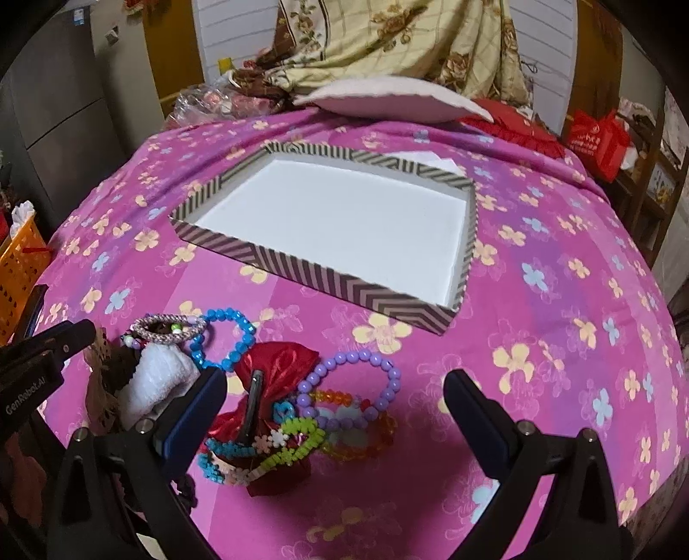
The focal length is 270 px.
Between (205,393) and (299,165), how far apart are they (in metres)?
0.389

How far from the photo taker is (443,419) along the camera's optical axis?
0.531ft

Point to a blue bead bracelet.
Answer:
(224, 340)

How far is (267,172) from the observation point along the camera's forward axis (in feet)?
1.258

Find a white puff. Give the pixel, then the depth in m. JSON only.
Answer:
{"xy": [159, 379], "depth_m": 0.146}

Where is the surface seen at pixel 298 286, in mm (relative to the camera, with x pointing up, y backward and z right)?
(7, -242, -32)

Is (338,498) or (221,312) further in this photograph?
(221,312)

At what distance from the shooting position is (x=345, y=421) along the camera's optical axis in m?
0.166

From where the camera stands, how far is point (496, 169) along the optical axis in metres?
0.399

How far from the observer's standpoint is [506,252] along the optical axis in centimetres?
26.0

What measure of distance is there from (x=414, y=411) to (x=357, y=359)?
58 mm

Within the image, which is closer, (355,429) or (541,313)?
(355,429)

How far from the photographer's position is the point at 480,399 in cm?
7.9

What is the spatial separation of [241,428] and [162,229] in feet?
1.017

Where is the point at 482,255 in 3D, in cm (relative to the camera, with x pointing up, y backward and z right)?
(4.3, -25.7, 16.6)

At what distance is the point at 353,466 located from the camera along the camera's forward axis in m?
0.148

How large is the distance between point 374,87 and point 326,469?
62.8 cm

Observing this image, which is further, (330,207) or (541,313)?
(330,207)

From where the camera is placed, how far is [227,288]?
0.245m
